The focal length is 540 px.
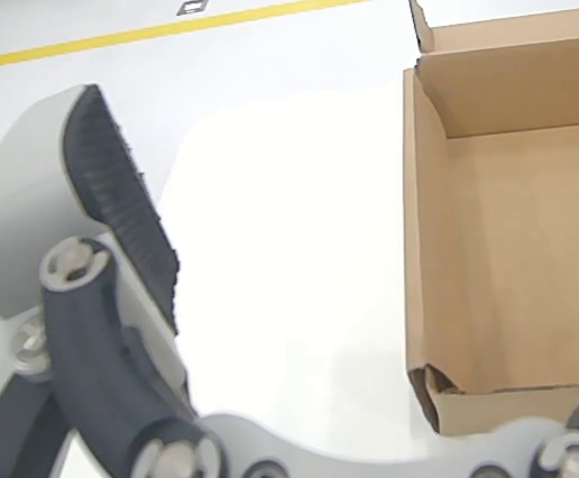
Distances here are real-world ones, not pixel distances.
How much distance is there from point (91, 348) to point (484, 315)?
0.806ft

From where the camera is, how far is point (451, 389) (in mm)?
225

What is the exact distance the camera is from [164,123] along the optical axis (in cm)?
180.1

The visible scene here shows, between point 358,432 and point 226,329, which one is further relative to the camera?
point 226,329

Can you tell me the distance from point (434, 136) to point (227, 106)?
1508mm

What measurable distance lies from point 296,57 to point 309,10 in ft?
0.984

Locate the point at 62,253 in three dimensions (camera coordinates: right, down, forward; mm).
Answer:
(-36, 2, 93)

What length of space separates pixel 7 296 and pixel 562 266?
277 mm

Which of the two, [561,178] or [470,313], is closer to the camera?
[470,313]

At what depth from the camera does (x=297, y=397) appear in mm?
306

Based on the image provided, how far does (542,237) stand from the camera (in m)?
0.306

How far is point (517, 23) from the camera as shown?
539mm

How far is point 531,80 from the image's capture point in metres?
0.339

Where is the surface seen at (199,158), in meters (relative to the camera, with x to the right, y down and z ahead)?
(-0.073, -0.064, 0.445)

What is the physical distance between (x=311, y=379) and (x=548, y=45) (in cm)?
25.6

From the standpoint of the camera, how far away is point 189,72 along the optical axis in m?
1.941

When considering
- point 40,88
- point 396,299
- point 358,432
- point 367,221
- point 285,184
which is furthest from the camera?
point 40,88

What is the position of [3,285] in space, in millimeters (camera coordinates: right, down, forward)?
(-44, 7, 93)

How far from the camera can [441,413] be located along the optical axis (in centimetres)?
23.5

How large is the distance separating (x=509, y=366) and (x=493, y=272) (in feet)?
0.182

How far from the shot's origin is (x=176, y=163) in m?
0.449

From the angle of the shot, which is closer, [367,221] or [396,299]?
[396,299]

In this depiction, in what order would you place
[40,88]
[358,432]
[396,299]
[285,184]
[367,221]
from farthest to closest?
[40,88], [285,184], [367,221], [396,299], [358,432]
